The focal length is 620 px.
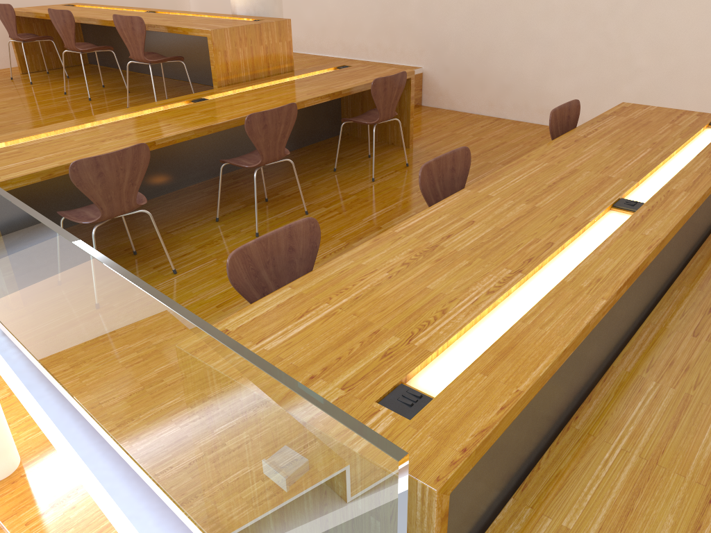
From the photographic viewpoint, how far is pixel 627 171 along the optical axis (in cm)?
259

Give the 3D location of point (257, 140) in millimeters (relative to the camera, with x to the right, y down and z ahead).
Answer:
(-533, -684, 3342)

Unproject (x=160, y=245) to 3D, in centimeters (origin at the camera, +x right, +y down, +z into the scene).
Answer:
(-110, -12, 346)

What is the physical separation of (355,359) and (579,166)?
1670 millimetres

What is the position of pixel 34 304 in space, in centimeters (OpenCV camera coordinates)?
(-116, 14, 222)

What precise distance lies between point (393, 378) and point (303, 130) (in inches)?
154

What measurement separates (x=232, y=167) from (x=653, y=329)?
3.25 metres

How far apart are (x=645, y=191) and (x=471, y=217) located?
0.79m

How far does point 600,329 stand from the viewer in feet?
5.75

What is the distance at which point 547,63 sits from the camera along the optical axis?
5.31m

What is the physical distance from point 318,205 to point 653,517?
2853 millimetres

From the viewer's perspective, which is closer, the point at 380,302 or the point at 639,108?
the point at 380,302

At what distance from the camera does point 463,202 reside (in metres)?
2.33

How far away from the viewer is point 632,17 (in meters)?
4.76

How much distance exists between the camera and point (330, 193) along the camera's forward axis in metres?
4.11

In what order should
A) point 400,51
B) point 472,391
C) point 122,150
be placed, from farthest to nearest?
point 400,51, point 122,150, point 472,391

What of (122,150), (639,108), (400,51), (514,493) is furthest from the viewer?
(400,51)

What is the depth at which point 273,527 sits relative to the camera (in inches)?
54.5

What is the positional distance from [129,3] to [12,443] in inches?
201

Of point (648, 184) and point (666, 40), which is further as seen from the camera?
point (666, 40)

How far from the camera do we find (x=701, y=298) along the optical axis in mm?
2268

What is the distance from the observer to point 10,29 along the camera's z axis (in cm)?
566

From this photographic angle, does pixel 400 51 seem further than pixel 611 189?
Yes
